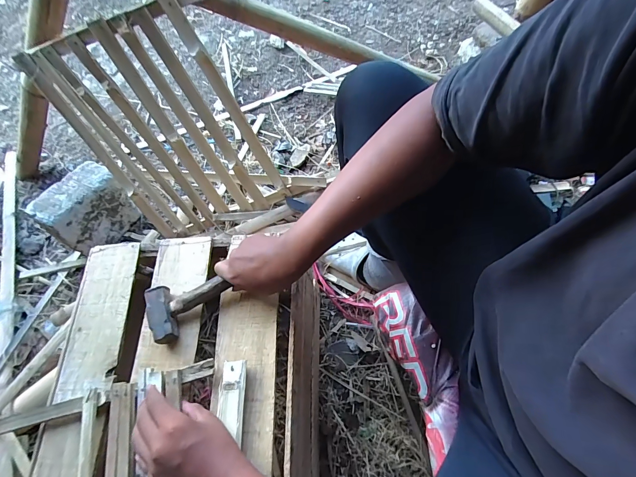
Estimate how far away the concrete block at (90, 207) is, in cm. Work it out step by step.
Opposite edges: (47, 232), (116, 180)
True size ≈ 23.2 cm
Size in the image = √((116 − 47)² + (232 − 180)²) = 86 px
Focal length ≈ 320 px
Distance from the camera = focal length × true size / size in the image = 320 × 23.2 / 86 = 86.3 cm
